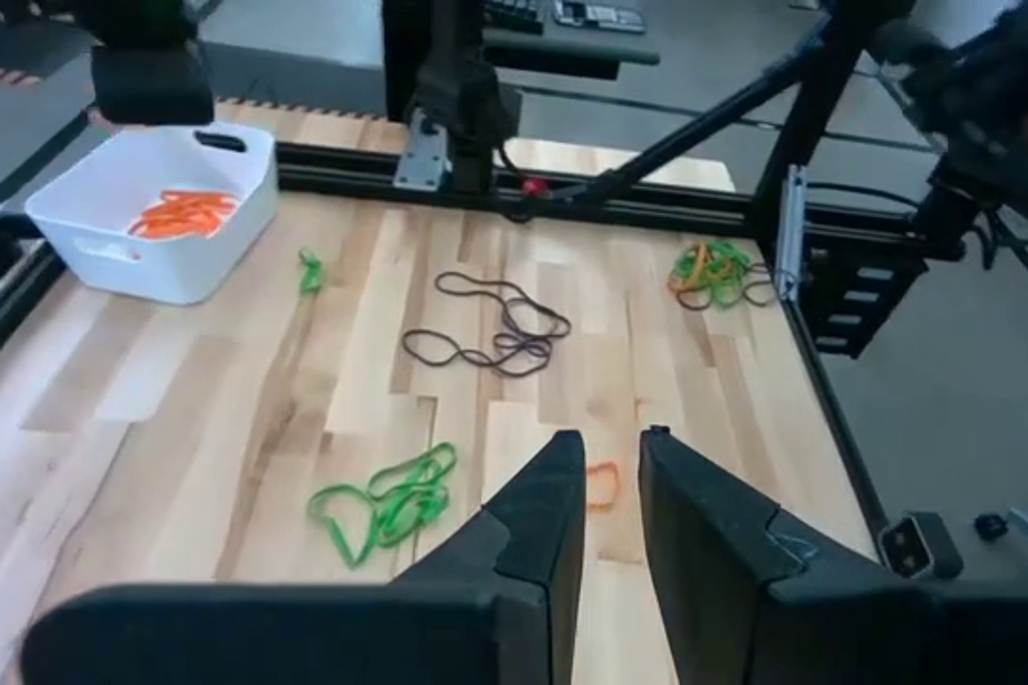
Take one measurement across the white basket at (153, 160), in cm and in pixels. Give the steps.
Actual size: about 22.2 cm
Edge pixels: (79, 276), (269, 136)
Size in pixels = sqrt((269 - 79)^2 + (276 - 136)^2) = 236 px
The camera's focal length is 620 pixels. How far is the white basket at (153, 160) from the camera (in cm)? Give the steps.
Distance from the camera = focal length * actual size / size in pixels = 620 * 22.2 / 236 = 58.3 cm
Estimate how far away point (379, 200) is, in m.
0.717
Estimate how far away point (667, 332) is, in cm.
63.5
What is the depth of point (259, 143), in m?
0.639
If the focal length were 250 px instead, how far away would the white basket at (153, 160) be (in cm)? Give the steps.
Distance from the camera = focal length * actual size / size in pixels = 250 * 22.2 / 236 = 23.5 cm
